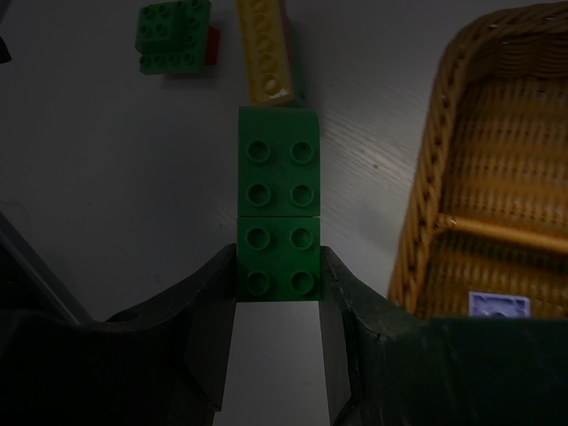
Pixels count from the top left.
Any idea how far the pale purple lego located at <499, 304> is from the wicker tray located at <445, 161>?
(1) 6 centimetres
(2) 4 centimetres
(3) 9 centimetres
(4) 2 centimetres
3
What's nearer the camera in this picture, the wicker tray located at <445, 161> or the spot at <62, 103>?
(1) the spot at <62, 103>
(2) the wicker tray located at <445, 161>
2
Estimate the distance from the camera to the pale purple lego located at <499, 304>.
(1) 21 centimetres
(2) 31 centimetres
1
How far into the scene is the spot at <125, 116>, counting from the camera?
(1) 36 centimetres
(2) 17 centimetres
1
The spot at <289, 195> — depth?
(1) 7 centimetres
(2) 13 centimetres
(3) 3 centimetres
2
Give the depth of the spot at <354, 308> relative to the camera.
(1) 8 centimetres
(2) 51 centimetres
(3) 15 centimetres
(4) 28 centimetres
1
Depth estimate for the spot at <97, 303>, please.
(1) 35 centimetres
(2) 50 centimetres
1
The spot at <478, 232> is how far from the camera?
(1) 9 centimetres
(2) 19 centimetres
2
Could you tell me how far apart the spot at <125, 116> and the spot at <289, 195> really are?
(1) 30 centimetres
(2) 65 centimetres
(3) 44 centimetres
1
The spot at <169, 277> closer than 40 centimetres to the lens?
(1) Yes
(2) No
1
